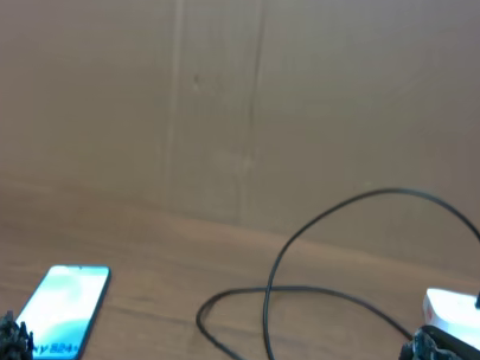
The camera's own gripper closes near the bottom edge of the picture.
Prompt: Operator check: the socket at [467, 320] left or right of TCP?
Response: right

Prompt: How far must I push the gripper forward so the fingertips line up with the socket at [467, 320] in mm? Digits only.
Response: 221

